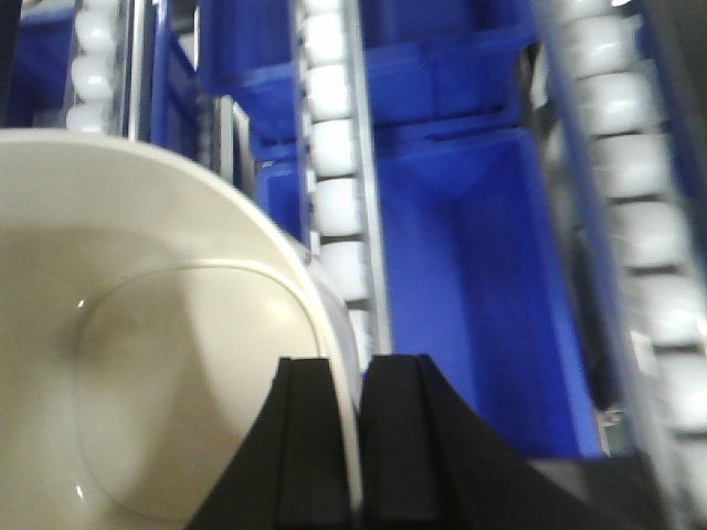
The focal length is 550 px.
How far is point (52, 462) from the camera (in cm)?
16.3
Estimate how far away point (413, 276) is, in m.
0.785
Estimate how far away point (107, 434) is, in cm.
17.2
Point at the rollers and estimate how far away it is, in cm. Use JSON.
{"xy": [333, 145], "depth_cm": 29.1}
